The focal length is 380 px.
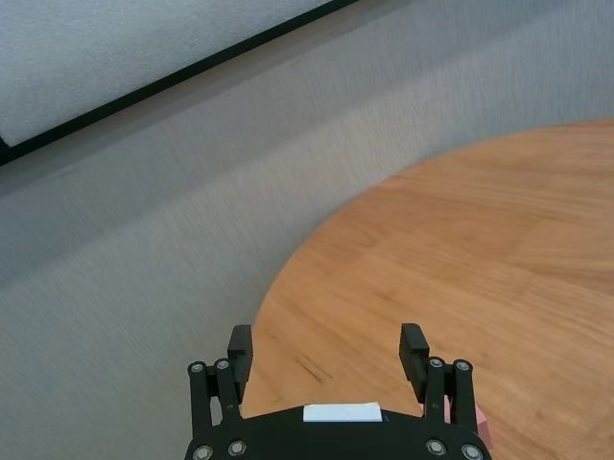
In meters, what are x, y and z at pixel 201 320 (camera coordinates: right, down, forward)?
(-0.146, 0.126, 0.547)

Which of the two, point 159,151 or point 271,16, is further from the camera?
point 159,151

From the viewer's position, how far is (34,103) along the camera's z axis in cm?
36.3

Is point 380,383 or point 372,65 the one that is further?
point 372,65

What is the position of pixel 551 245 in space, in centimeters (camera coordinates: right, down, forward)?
(22.5, 1.1, 33.7)

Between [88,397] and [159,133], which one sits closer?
[159,133]

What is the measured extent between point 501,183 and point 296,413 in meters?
0.427

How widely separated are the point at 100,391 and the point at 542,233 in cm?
58.9

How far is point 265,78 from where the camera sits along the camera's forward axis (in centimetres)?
45.0

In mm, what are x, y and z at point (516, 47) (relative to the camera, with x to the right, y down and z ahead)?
(320, -279, 558)

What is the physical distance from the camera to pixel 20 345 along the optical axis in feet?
1.531

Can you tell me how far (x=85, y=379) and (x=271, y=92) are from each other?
0.461 m

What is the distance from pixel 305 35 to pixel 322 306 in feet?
1.042

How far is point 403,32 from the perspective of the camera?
488 millimetres

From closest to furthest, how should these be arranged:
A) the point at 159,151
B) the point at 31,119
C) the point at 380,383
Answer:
the point at 380,383, the point at 31,119, the point at 159,151

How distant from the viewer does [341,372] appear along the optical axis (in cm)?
31.2

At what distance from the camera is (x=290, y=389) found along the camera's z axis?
1.037 feet

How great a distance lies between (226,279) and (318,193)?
0.178 meters

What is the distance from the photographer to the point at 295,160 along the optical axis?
50.4 centimetres

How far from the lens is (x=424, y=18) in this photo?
0.492 meters

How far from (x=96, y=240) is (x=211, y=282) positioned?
15.6 centimetres

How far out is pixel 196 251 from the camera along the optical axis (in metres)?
0.504

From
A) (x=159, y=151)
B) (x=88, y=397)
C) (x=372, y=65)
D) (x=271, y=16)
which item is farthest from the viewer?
(x=88, y=397)
